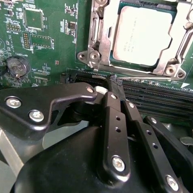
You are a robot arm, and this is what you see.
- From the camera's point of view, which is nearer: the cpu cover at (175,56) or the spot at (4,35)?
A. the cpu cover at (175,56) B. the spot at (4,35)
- A
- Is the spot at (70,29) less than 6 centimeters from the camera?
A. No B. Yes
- A
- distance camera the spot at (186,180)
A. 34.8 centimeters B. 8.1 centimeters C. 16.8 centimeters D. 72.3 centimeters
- B
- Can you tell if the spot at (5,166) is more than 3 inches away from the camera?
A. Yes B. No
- A
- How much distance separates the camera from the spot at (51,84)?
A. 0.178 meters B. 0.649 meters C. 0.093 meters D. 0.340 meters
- A
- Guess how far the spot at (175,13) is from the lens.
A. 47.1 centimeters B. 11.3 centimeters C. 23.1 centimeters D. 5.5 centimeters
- B
